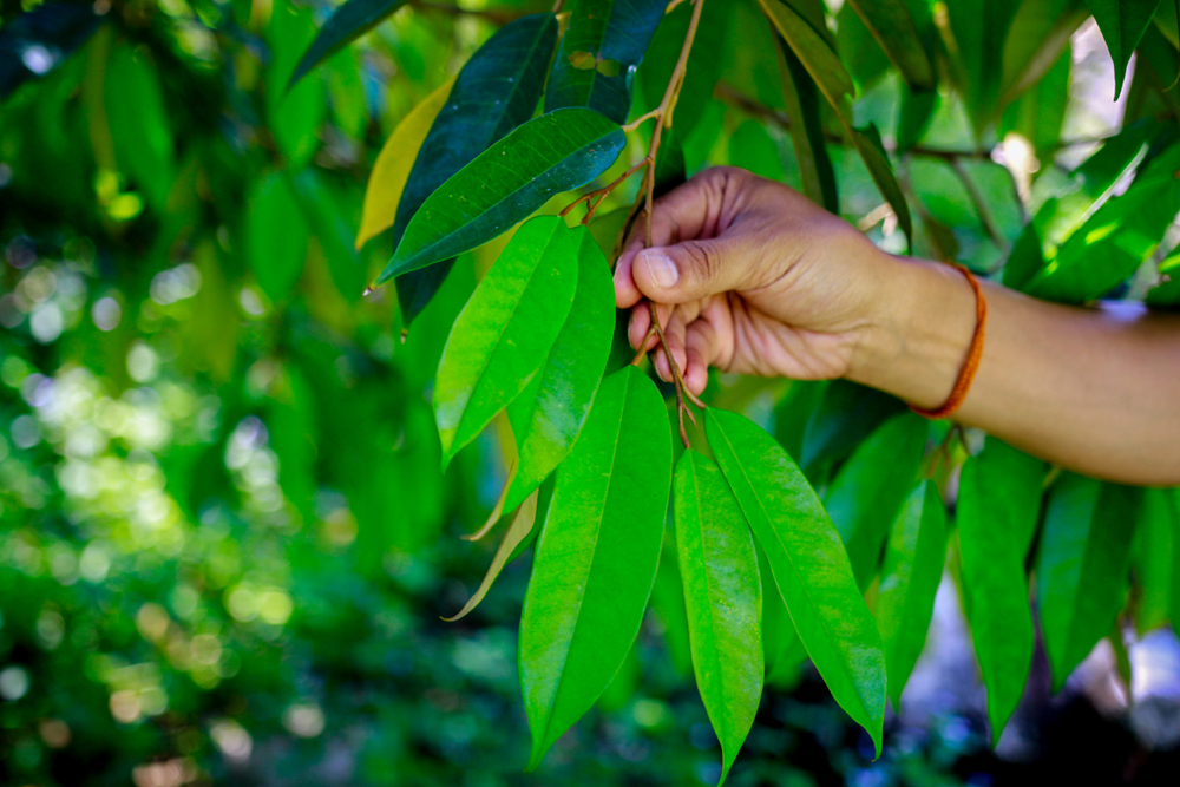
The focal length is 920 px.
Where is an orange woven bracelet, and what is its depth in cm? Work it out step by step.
Location: (970, 356)
Edges: (946, 417), (978, 282)
Apparent size = √((978 − 946)² + (417 − 282)²) = 139 px
Real size ≈ 6.2 cm
Distance = focal length × real size ÷ apparent size = 920 × 6.2 ÷ 139 = 41.0 cm
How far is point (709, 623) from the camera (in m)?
0.27
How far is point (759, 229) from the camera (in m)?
0.34
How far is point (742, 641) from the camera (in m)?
0.27
